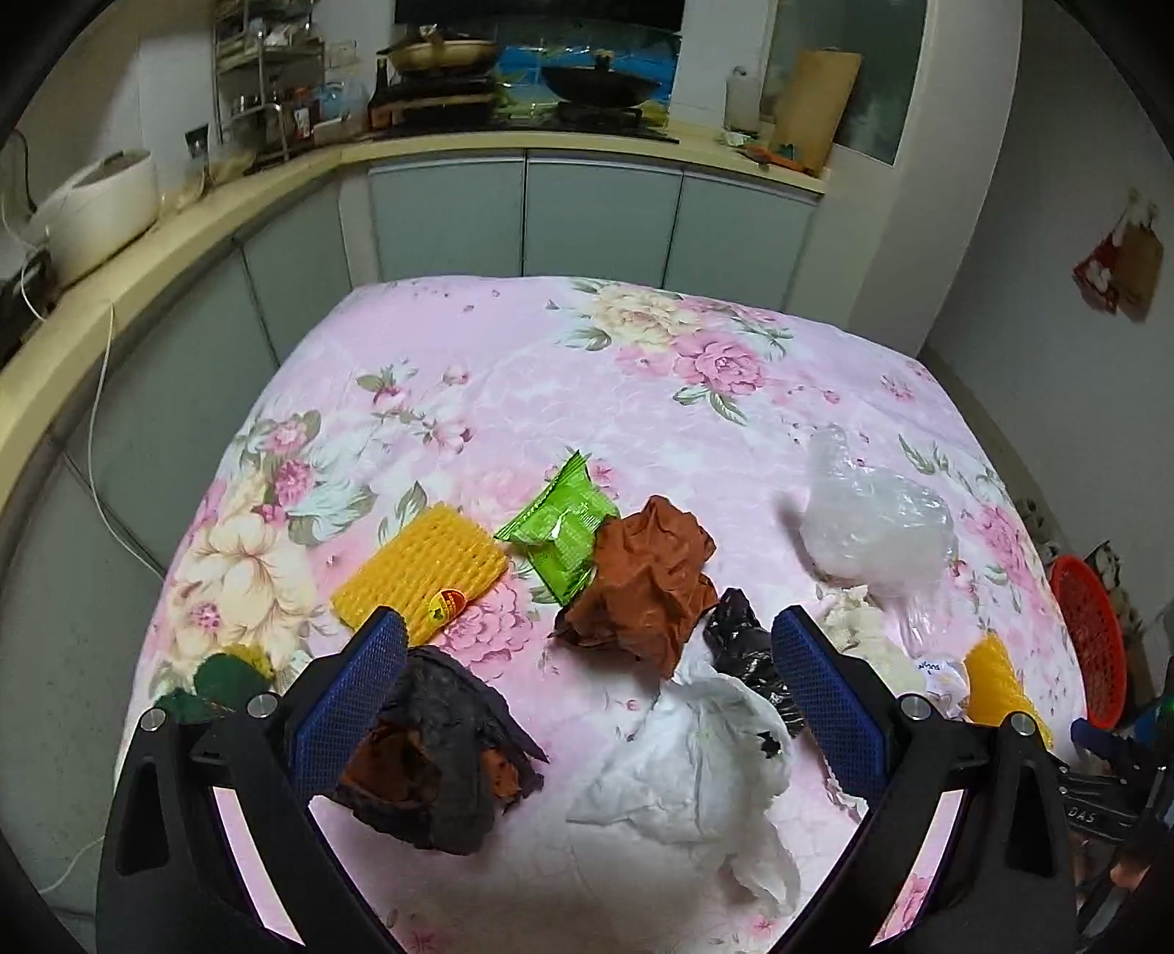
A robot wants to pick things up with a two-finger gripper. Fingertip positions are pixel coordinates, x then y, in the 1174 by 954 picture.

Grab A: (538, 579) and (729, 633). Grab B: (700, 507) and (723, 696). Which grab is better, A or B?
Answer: A

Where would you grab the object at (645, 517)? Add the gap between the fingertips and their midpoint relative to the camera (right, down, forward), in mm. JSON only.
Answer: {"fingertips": [[664, 492], [675, 691]], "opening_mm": 84, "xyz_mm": [32, 34, 163]}

